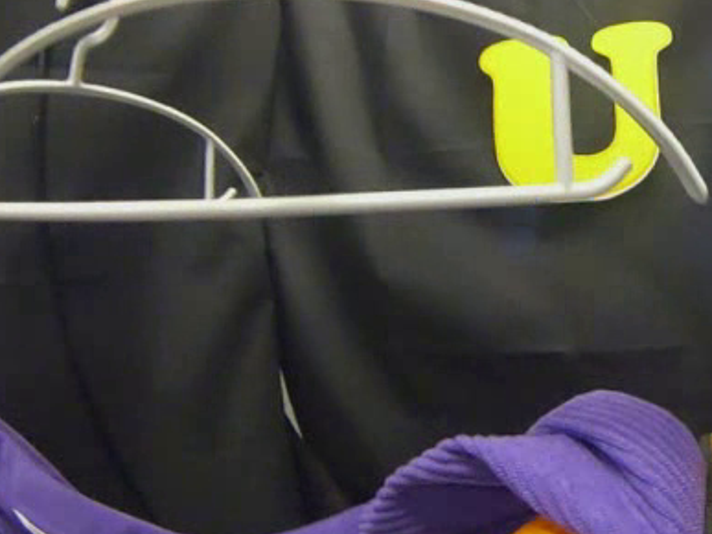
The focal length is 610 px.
nearer the camera? the sweater located at x=536, y=494 or the surface at x=626, y=205

the sweater located at x=536, y=494

How much farther from the camera is the surface at x=264, y=483 than the surface at x=609, y=243?

410 mm

How distant is the sweater located at x=536, y=494 from the surface at x=295, y=477?

1216 mm

Depth reading at the surface at x=367, y=284?

1036 mm

In three-dimensional space, how far apart are the surface at x=650, y=510 and the surface at x=367, y=284?

937 mm

Length of the straight line joining the surface at x=626, y=205 and the surface at x=609, y=243?

68 mm

Give me the range from the camera to the surface at x=650, y=510.

99 mm

